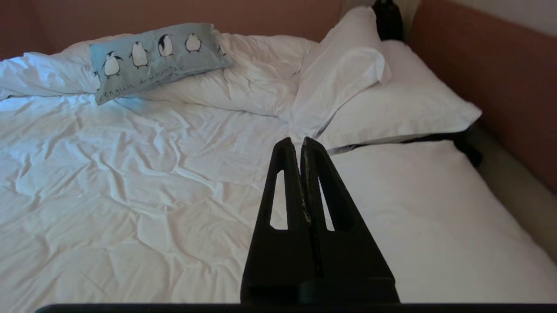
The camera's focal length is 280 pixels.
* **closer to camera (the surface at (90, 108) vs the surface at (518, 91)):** The surface at (518, 91).
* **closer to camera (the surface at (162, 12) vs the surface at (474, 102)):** The surface at (474, 102).
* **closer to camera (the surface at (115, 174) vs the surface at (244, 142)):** The surface at (115, 174).
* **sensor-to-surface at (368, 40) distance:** 37.1 inches.
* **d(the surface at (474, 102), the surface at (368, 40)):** 17.9 inches.
